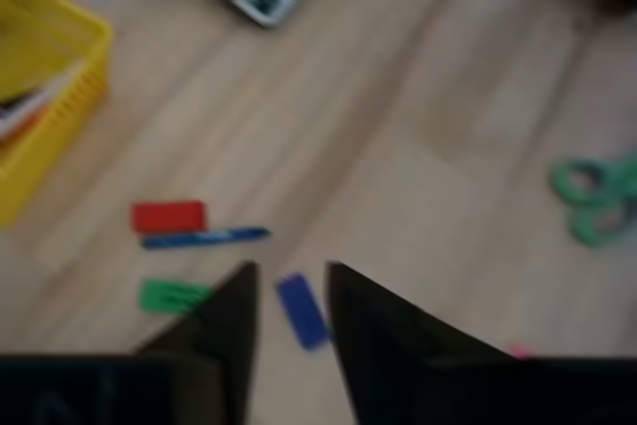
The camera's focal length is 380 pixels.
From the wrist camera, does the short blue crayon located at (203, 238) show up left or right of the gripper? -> left
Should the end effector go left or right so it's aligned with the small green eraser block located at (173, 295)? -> left
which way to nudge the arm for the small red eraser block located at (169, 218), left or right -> left
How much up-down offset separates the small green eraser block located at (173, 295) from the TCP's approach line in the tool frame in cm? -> down by 8.0 cm
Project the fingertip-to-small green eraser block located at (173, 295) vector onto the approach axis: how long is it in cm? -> 12.5 cm
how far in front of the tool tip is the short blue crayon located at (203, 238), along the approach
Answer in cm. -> 14.9 cm
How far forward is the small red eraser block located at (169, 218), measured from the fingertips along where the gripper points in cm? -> 15.3 cm
